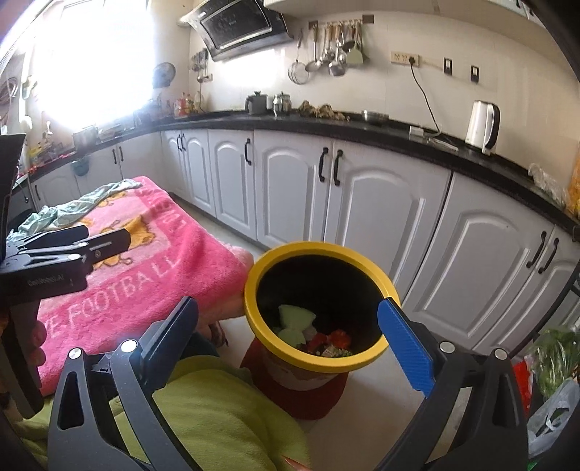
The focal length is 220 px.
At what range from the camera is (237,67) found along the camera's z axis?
56.16 inches

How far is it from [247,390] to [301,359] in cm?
11.2

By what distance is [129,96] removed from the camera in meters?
1.482

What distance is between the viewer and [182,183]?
1608 millimetres

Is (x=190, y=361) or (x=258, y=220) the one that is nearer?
(x=190, y=361)

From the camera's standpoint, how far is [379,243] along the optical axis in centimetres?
72.7

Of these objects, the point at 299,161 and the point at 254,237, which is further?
the point at 254,237

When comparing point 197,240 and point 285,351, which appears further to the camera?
point 197,240

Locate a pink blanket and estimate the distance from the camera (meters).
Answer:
(145, 268), 0.328 meters

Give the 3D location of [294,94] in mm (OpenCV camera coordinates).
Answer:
(40, -955, 1257)

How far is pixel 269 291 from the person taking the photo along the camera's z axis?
0.445 meters

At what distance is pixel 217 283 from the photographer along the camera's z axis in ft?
1.038

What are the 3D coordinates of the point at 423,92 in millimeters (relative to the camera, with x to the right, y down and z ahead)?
(671, -723, 767)

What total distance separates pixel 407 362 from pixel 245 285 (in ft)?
0.965

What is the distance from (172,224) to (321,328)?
0.429 metres

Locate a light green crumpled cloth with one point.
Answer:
[73, 210]

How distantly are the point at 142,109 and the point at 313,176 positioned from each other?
82.79 inches

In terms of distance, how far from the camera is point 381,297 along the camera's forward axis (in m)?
0.386

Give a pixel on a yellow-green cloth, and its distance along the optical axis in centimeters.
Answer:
(218, 409), 19.3 centimeters

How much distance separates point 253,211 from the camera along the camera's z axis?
1129 millimetres
